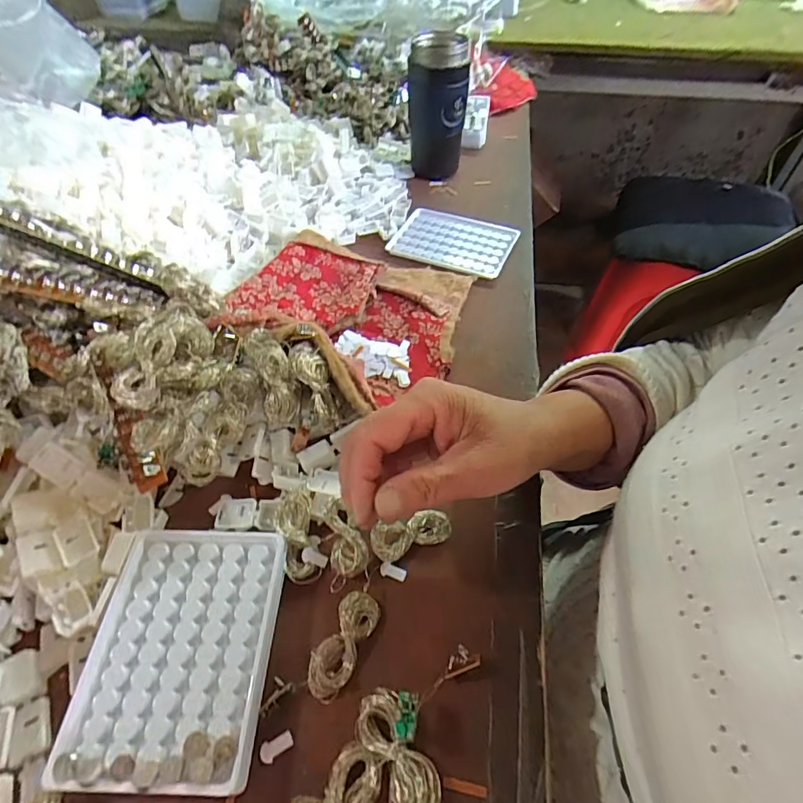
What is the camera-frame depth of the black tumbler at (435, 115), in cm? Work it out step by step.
Opposite edges: (438, 31), (438, 181)
True size across the line of sight ≈ 18.8 cm
Size in pixels = 181 - 31 = 150 px
Focal length ≈ 480 px
Depth = focal length × true size / size in pixels = 480 × 18.8 / 150 = 60.2 cm
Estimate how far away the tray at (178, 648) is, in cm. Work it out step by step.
Opposite edges: (165, 530), (165, 794)
True size across the line of sight ≈ 14.9 cm
Size in pixels = 794 - 530 = 264 px
Depth = focal length × true size / size in pixels = 480 × 14.9 / 264 = 27.1 cm
